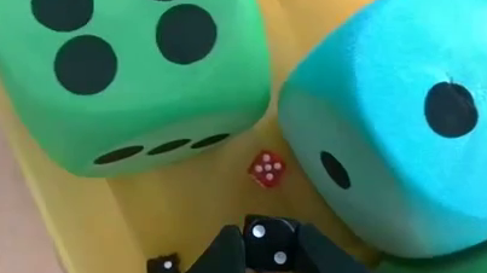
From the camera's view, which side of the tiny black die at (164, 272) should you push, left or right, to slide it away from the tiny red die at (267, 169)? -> right
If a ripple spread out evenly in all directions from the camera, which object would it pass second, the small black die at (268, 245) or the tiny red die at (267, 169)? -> the tiny red die
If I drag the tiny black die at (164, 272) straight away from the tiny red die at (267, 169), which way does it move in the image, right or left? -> left
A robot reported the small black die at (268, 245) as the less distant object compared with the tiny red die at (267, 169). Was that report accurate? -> yes
